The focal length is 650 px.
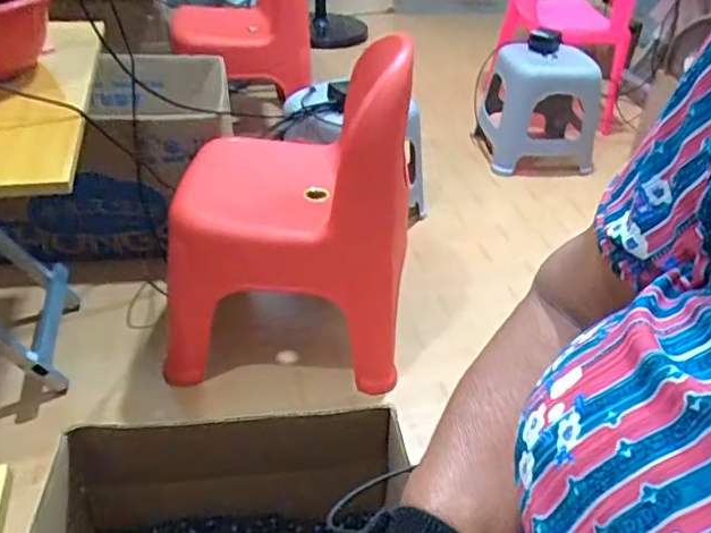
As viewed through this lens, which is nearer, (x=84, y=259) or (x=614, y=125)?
(x=84, y=259)

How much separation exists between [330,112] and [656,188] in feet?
3.655

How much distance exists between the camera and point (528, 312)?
36.1cm

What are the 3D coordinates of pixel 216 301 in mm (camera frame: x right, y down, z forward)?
(-227, 56, 1066)

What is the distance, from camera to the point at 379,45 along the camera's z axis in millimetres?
1009

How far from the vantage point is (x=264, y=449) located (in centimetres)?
75.8

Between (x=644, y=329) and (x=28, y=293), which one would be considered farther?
(x=28, y=293)

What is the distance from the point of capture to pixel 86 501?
2.677ft

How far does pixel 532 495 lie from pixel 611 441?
0.042 meters

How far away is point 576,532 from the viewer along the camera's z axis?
0.674ft

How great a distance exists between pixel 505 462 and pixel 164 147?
1.006 metres

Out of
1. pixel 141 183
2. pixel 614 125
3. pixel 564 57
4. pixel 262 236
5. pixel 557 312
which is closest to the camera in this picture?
pixel 557 312

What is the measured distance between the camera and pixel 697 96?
0.238 meters

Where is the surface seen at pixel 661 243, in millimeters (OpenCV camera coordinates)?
(123, -9, 257)

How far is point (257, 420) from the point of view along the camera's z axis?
0.713 metres

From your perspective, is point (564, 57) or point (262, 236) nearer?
point (262, 236)

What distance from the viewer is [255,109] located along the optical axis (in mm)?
2131

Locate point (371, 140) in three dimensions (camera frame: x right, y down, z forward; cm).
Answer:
(2.3, -18.2, 93.0)

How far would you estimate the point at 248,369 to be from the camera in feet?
3.815

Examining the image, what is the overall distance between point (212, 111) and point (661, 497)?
3.630 ft

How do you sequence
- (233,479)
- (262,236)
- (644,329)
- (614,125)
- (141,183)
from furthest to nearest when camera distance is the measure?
(614,125) > (141,183) > (262,236) > (233,479) > (644,329)

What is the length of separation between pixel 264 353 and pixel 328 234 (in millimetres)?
301

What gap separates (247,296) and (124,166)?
32.4cm
